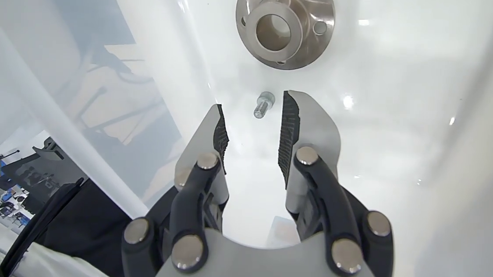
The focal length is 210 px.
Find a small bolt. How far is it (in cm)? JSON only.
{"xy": [263, 104], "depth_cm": 15.3}
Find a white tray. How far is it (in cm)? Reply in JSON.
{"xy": [483, 114], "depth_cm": 11.6}
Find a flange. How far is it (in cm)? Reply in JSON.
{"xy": [283, 17], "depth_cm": 9.7}
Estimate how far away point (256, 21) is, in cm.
10.4
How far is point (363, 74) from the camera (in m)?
0.13
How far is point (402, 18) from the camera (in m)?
0.10
